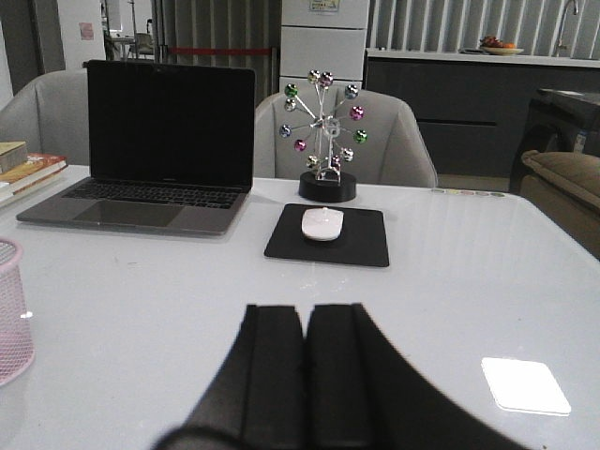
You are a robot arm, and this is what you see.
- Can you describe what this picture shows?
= A white table holds an open laptop, a white mouse on a black pad, a decoration with shiny colored balls, some books, a pink mesh container and a white square, with chairs and cabinets behind it and dark gripper fingers in the foreground.
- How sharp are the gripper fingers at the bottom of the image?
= Blurry and out of focus
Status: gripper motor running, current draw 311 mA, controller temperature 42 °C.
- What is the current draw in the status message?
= 311 mA
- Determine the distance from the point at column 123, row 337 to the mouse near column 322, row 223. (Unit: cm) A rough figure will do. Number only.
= 32
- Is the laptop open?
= Yes, it is open.
